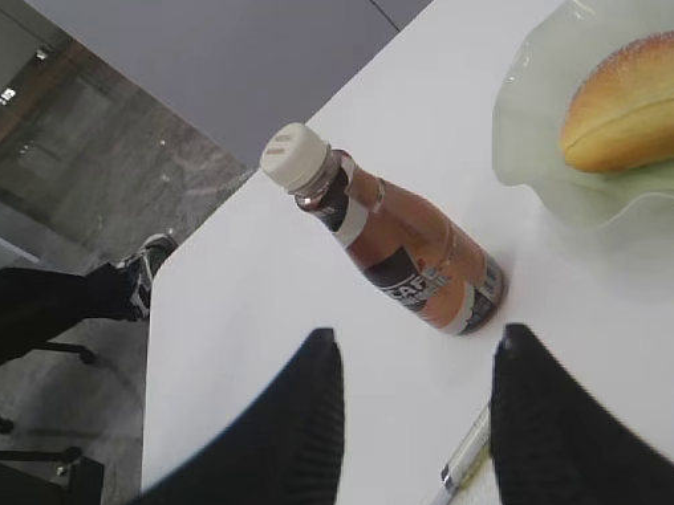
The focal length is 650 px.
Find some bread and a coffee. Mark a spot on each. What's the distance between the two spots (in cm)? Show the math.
Bread: pixel (673, 97), depth ≈ 32.4 cm
Coffee: pixel (390, 247), depth ≈ 34.6 cm
Offset across the image ≈ 16.0 cm
Depth offset = 34.6 − 32.4 = 2.2 cm
Distance = √(offset across the image² + depth offset²) = √(16.0² + 2.2²) = 16.2 cm
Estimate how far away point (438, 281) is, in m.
0.36
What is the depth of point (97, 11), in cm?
106.2
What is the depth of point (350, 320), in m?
0.48
